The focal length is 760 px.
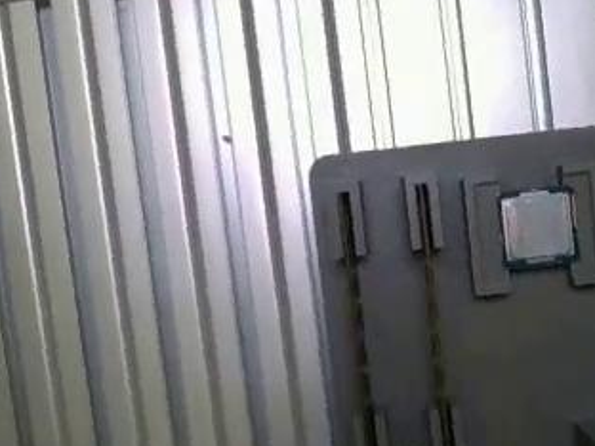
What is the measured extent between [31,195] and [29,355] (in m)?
0.08

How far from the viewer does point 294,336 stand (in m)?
0.38

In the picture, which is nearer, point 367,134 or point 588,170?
point 588,170

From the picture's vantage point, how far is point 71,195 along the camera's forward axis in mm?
390

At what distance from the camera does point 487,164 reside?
35.8 cm

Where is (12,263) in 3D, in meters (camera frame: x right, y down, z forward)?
(-0.142, 0.021, 0.390)

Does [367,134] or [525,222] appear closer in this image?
[525,222]

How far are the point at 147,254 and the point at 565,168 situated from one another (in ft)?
0.68

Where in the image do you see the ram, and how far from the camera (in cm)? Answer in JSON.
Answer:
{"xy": [431, 324], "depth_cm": 36.1}

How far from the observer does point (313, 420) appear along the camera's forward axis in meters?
0.38

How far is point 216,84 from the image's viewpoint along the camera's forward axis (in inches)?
15.05

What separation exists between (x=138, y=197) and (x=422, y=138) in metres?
0.14

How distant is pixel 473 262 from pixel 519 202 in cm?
3.5

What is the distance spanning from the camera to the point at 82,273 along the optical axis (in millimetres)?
388

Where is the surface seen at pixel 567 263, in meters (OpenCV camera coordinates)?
(0.130, 0.020, 0.353)

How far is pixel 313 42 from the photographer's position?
14.73 inches

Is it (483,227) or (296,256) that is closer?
(483,227)

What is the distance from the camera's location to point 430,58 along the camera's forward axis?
1.210ft
